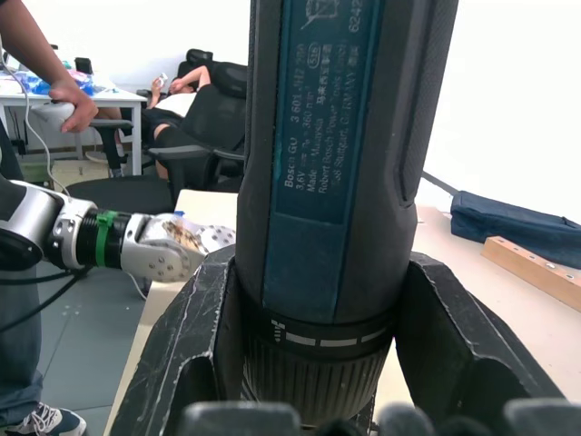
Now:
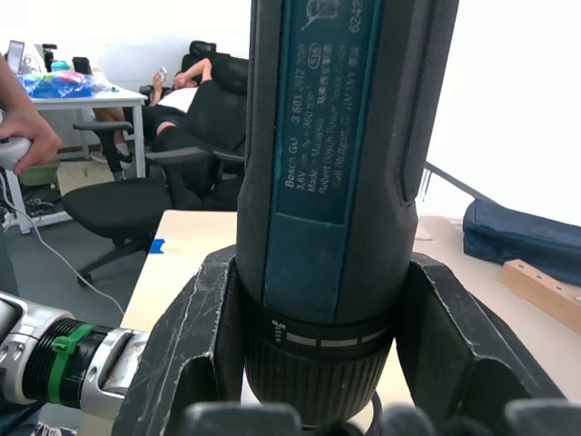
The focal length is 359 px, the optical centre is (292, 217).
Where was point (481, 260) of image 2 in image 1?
[467, 239]
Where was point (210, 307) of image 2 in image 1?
on the gripper
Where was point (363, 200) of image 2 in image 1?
on the gripper
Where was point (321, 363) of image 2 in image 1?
on the gripper
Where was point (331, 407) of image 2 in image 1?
on the gripper
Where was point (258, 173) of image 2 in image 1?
on the gripper
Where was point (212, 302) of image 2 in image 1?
on the gripper
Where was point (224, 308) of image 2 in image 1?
on the gripper
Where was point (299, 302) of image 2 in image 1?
on the gripper
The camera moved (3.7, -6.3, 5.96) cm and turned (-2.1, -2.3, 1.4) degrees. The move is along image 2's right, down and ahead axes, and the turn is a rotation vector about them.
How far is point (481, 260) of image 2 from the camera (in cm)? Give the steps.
Match in image 1: (467, 239)
Lens distortion: small
With the camera's turn undone = (467, 239) rotated by (2.1, 2.3, -1.4) degrees = (485, 222)
Shift in y = 222 - 260 = -38 px
Pixels from centre = 222 - 217 = 5 px
Depth = (focal length * move down - pixels from centre * move ahead) / shift = (359 * (-6.3) - 5 * 5.96) / (-38) = (-2261.7 - 29.8) / (-38) = -2291.5 / (-38) = 60.3 cm
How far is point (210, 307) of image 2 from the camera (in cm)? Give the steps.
Match in image 1: it moves with the camera, so can't triangulate
Depth by eye ~ 6.2 cm
